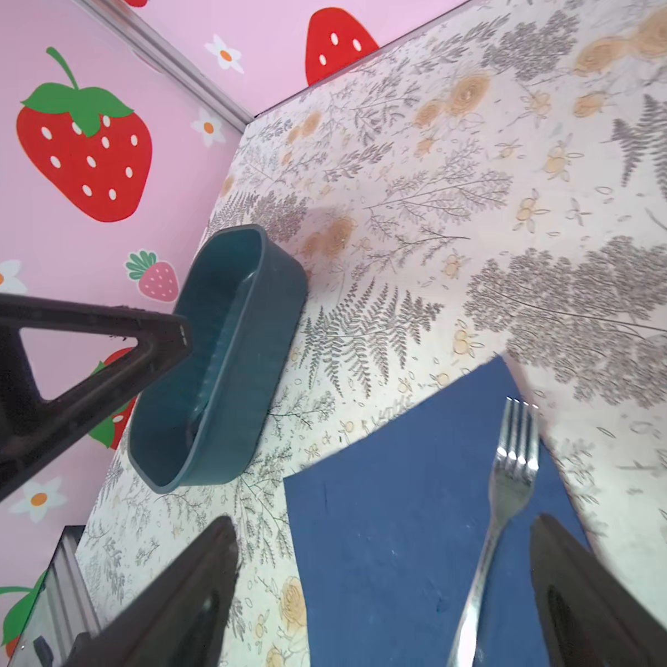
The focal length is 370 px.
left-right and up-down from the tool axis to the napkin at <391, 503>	1 cm right / 12 cm down
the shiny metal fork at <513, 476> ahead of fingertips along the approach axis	9 cm
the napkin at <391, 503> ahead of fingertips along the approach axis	11 cm
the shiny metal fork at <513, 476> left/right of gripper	Right
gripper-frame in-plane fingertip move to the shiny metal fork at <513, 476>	7 cm right / 7 cm down
